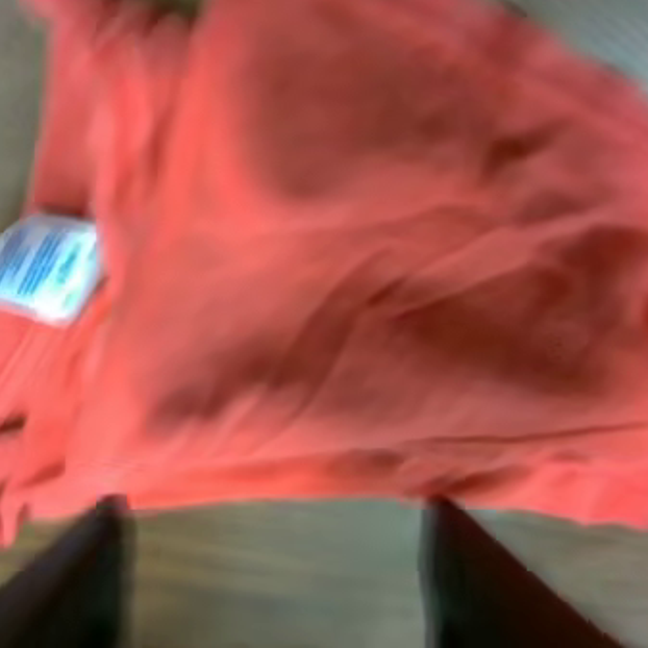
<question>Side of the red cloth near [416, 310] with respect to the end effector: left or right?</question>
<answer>right</answer>
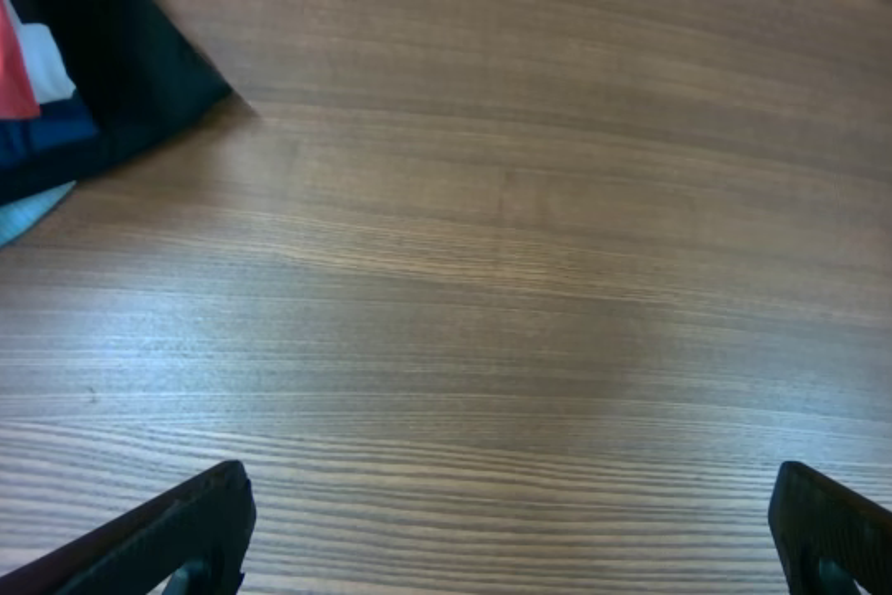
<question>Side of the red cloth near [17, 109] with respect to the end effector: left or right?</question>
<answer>left</answer>
